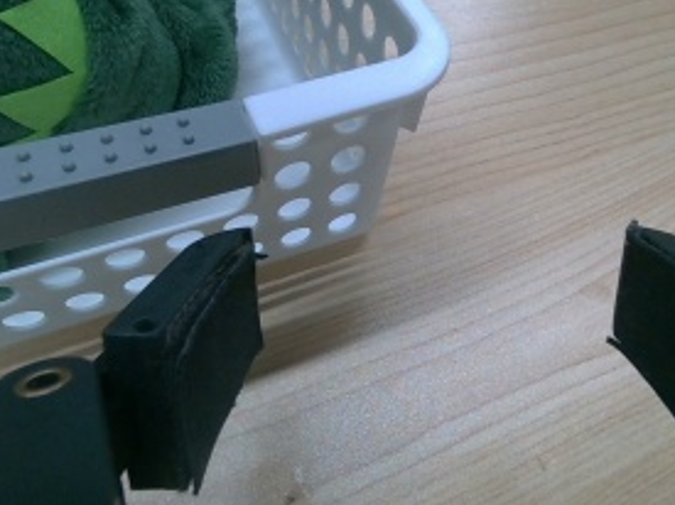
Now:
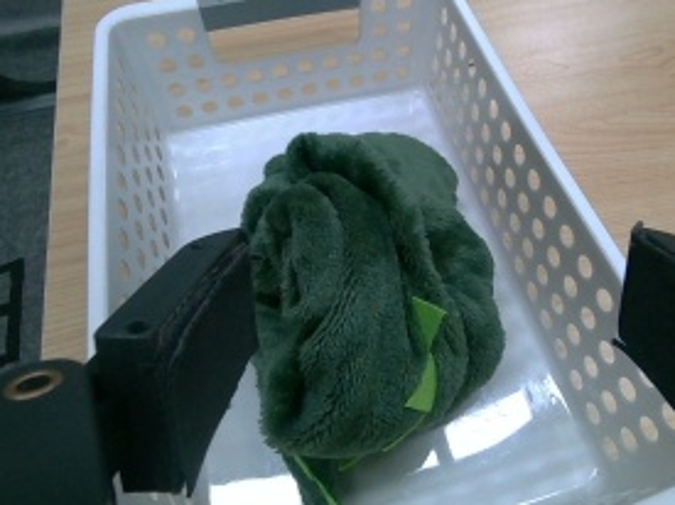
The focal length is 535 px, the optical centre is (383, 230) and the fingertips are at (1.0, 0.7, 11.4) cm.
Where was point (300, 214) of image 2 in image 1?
out of view
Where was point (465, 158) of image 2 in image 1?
out of view
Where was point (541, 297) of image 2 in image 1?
[293, 28]
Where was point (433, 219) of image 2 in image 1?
out of view
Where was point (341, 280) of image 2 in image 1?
out of view
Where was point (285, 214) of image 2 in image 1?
out of view
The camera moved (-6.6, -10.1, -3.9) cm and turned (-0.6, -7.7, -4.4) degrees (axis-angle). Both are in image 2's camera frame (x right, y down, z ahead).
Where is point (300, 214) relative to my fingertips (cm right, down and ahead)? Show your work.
Same point in image 1: out of view, so can't triangulate
Estimated depth ≈ 16.5 cm
Right of the camera = (x - centre x) × depth / focal length = (300 - 383) × 16.5 / 535 = -2.6 cm
Down from the camera = (y - centre y) × depth / focal length = (214 - 230) × 16.5 / 535 = -0.5 cm
Offset = (right, down, depth) - fingertips = (-2.6, -0.5, 16.5) - (1.0, 0.7, 11.4) = (-3.6, -1.2, 5.1) cm
Would the fingertips close on that exact spot? no
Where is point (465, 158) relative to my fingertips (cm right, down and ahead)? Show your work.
Same point in image 1: out of view, so can't triangulate
Estimated depth ≈ 28.4 cm
Right of the camera = (x - centre x) × depth / focal length = (465 - 383) × 28.4 / 535 = 4.4 cm
Down from the camera = (y - centre y) × depth / focal length = (158 - 230) × 28.4 / 535 = -3.8 cm
Offset = (right, down, depth) - fingertips = (4.4, -3.8, 28.4) - (1.0, 0.7, 11.4) = (3.4, -4.5, 17.0) cm
Would the fingertips close on that exact spot? no
